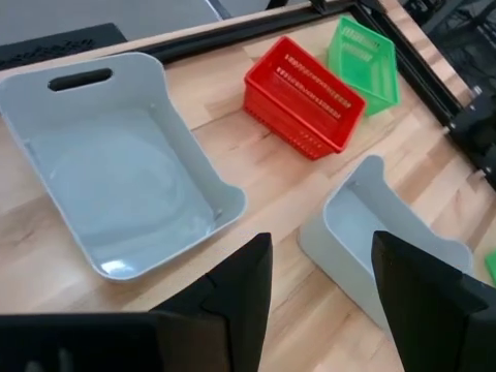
Seen from the wrist camera, the grey basket located at <145, 199> is offset from the fingertips by 16.5 centimeters left.
Counting only the direction the gripper points, the red basket located at <301, 101> is ahead of the jaw tips by 42.2 centimeters.
Only counting the approach direction, the grey basket located at <145, 199> is forward of the fingertip plane by 22.9 centimeters.
